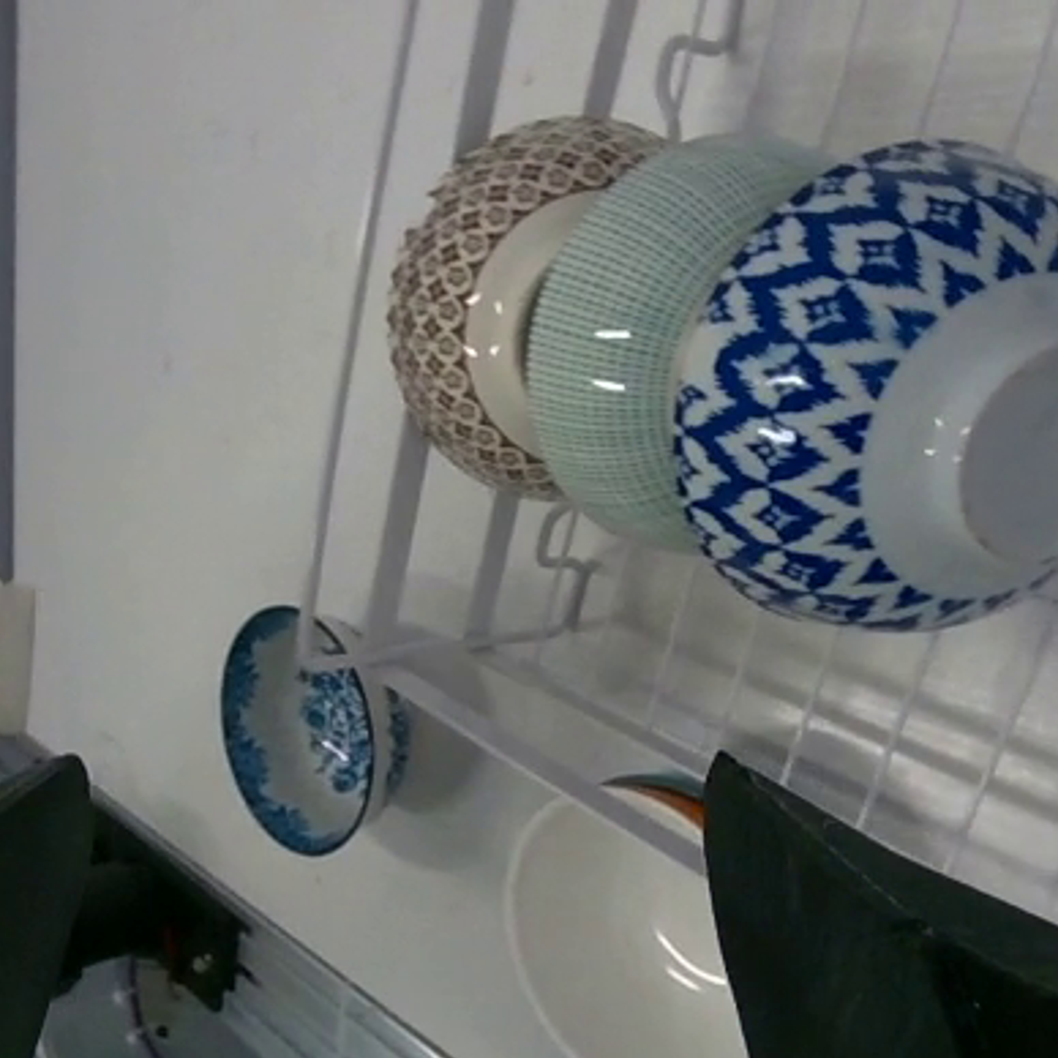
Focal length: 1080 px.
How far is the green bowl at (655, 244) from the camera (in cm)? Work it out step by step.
Real size ≈ 9.6 cm
Opposite edges: (586, 511), (718, 138)
Size in pixels = √((718 - 586)² + (511 - 138)²) = 396 px
Distance = focal length · real size / size in pixels = 1080 · 9.6 / 396 = 26.2 cm
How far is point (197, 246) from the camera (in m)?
0.62
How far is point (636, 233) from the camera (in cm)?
25.4
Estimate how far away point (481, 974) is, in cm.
51.4
